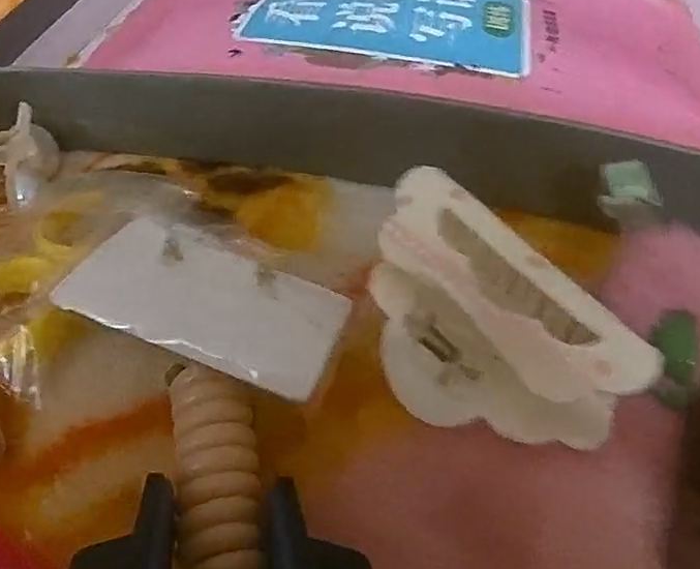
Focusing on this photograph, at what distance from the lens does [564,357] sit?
12.5 centimetres

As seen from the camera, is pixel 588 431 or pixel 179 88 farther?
pixel 179 88

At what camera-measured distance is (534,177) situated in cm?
18.1

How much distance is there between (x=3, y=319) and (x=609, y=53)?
10.01 inches

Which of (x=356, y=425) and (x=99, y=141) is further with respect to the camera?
(x=99, y=141)

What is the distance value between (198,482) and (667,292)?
0.108 m

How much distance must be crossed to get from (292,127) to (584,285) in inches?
3.83

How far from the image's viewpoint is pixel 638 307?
13.1 centimetres

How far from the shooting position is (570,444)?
0.444ft

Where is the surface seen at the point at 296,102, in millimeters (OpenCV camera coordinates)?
(-14, -54, 182)

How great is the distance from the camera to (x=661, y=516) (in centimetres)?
12.5

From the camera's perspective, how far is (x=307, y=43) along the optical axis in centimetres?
25.2

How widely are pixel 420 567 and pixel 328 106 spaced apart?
126 mm

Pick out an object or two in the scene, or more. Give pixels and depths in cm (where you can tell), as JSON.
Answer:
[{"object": "earring card", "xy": [214, 311], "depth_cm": 14.3}, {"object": "tray", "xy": [330, 125], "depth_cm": 18.5}, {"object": "beige spiral hair tie", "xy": [214, 427]}, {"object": "pink pompom", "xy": [669, 291], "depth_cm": 13.0}]

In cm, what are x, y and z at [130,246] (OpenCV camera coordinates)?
(-5.4, -1.0, 15.2)

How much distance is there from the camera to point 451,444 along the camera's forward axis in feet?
0.456

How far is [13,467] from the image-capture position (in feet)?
0.433

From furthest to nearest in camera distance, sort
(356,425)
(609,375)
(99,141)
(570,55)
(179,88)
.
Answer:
1. (570,55)
2. (99,141)
3. (179,88)
4. (356,425)
5. (609,375)
